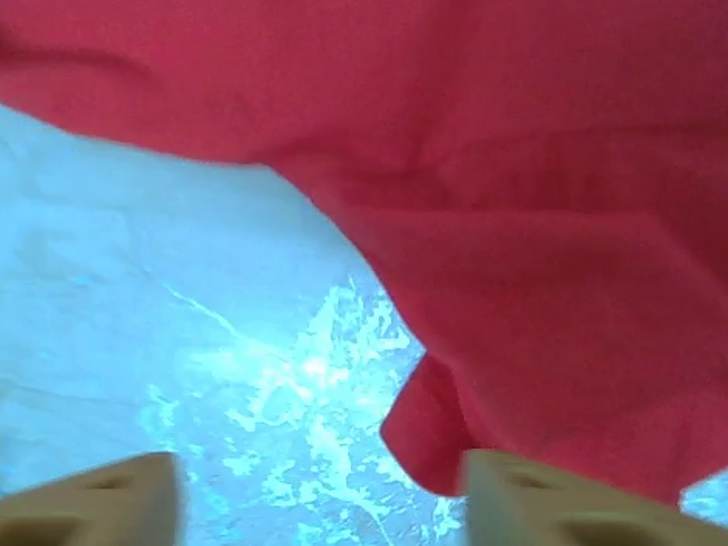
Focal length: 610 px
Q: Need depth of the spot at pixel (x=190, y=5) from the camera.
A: Close to 191 mm.
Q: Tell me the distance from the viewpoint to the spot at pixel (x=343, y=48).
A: The spot at pixel (x=343, y=48) sits about 180 mm away.
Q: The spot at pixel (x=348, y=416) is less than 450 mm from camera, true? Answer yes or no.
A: Yes
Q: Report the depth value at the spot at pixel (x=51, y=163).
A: 217 mm, roughly.
